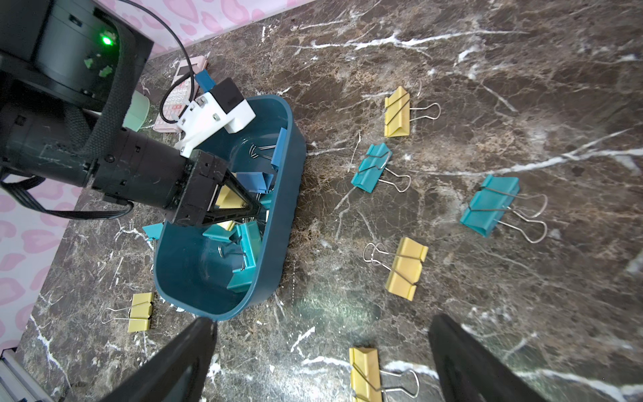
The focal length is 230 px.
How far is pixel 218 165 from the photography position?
0.22 m

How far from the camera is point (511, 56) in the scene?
9.49 inches

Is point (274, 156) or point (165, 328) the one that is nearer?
point (274, 156)

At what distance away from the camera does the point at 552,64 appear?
22.4 cm

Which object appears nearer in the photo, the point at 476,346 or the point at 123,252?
the point at 476,346

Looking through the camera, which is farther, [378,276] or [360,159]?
[360,159]

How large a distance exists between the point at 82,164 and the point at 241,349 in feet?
0.78

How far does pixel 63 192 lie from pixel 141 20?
446mm

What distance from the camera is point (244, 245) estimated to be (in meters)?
0.29

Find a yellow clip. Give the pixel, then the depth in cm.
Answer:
(363, 373), 20.2 cm

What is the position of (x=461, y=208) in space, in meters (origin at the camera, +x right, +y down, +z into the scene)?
(0.141, 0.006, 0.222)

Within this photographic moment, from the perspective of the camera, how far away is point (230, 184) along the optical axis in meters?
0.25

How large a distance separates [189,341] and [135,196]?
170mm

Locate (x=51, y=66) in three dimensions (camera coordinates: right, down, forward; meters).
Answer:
(-0.170, -0.080, 0.143)

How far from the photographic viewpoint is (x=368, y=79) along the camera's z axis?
0.31 metres

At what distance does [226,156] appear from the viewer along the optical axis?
35.6 cm

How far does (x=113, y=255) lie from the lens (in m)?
0.43

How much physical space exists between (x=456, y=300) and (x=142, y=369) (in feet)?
0.75
